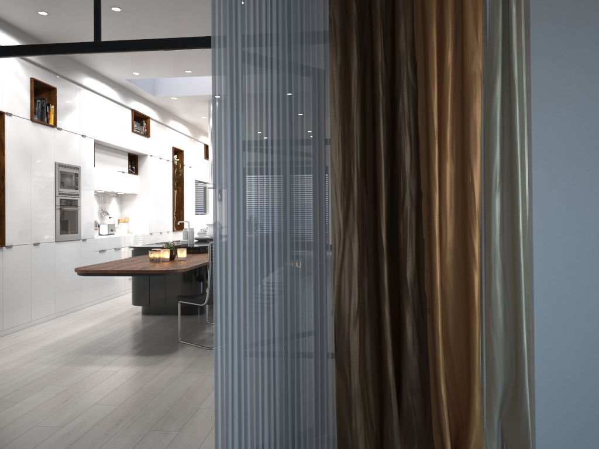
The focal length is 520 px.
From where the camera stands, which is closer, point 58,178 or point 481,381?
point 481,381

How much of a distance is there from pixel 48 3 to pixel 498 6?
2.19 meters

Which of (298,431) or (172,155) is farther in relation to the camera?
(172,155)

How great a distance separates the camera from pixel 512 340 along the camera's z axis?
2120mm

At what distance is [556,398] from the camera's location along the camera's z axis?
219 centimetres

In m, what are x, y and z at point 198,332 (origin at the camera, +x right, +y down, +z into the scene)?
(-1.09, 1.32, 5.62)

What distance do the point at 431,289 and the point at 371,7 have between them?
118 cm

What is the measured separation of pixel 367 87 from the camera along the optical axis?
2172 millimetres

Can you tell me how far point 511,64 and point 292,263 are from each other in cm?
123

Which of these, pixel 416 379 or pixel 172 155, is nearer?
pixel 416 379

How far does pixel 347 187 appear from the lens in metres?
2.11

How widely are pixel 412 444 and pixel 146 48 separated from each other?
2.21 metres

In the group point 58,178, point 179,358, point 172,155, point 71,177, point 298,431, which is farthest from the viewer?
point 172,155

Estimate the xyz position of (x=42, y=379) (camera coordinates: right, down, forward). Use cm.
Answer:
(-199, 131, 402)

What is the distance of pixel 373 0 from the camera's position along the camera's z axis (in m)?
2.13

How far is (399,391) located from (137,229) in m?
8.10

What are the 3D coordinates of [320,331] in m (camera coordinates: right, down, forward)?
(0.09, 0.52, 2.24)

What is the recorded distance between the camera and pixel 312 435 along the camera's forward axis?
2.25m

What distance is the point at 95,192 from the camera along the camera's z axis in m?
8.58

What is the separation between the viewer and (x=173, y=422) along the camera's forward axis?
10.3ft

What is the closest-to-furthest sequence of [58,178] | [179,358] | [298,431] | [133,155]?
[298,431]
[179,358]
[58,178]
[133,155]

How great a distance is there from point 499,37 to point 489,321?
1175mm

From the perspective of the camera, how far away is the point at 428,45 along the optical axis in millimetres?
2133
